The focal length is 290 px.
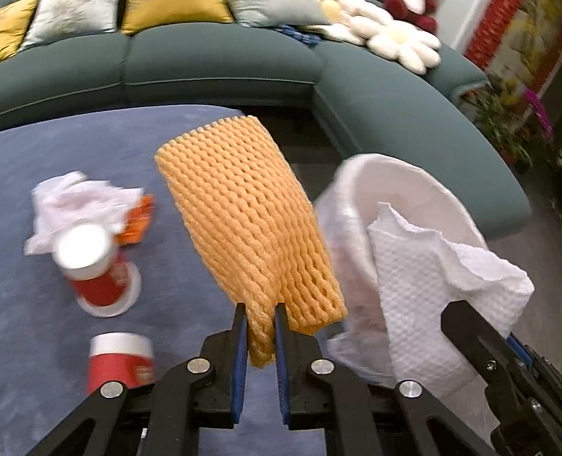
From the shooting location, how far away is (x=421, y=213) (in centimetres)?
40.4

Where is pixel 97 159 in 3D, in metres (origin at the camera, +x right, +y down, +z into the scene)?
(-0.269, -0.104, 0.351)

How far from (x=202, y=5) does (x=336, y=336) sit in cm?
120.7

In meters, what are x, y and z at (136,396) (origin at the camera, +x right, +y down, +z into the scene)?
(-0.042, 0.050, 0.066)

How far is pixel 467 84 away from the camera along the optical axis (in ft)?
3.72

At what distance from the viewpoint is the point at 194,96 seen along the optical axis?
2.839ft

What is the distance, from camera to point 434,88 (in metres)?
1.11

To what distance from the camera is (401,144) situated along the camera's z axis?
699mm

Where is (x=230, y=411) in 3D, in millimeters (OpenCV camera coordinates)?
(-12, 48, 63)

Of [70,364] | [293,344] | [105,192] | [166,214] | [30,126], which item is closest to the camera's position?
[293,344]

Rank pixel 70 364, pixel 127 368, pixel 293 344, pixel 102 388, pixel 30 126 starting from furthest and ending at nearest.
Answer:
pixel 30 126 > pixel 70 364 > pixel 127 368 > pixel 293 344 > pixel 102 388

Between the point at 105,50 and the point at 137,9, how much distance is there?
276 mm

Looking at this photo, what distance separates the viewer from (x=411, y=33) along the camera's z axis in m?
1.20

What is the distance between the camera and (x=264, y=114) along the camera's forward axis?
1276 mm

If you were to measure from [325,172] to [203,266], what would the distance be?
3.074ft

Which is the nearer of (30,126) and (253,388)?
(253,388)

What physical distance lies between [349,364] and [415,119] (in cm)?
81.4

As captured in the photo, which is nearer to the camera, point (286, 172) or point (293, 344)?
point (293, 344)

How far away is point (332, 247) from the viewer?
0.29 metres

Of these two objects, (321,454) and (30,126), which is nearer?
(321,454)

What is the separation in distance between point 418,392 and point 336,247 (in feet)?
0.72

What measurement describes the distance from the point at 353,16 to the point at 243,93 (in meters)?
0.87

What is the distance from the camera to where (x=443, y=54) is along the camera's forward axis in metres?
1.16
